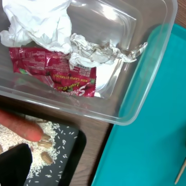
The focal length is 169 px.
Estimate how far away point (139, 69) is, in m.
0.320
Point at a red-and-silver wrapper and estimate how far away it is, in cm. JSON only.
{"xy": [57, 77], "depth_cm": 26.9}
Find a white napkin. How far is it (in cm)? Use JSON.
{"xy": [38, 20], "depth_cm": 23.9}
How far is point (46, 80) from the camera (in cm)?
25.8
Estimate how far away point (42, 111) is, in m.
0.299
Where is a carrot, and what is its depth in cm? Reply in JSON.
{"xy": [7, 121], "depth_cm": 26.1}
